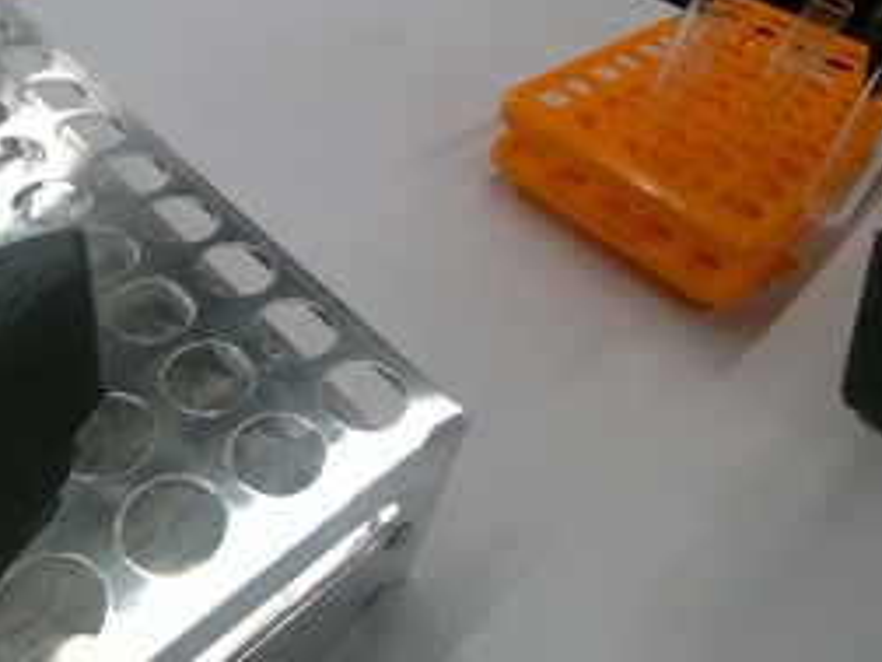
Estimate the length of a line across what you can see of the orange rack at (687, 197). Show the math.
Real span ≈ 12.0 cm
Edges: (541, 74), (809, 184)
Apparent span = √((809 − 541)² + (184 − 74)²) = 290 px
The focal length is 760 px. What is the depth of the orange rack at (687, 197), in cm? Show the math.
Distance from the camera = focal length × real span ÷ apparent span = 760 × 12.0 ÷ 290 = 31.4 cm
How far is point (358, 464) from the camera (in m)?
0.151
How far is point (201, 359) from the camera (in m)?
0.164
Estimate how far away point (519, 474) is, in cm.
24.1
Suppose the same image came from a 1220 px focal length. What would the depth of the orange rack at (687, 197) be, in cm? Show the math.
Distance from the camera = focal length × real span ÷ apparent span = 1220 × 12.0 ÷ 290 = 50.5 cm
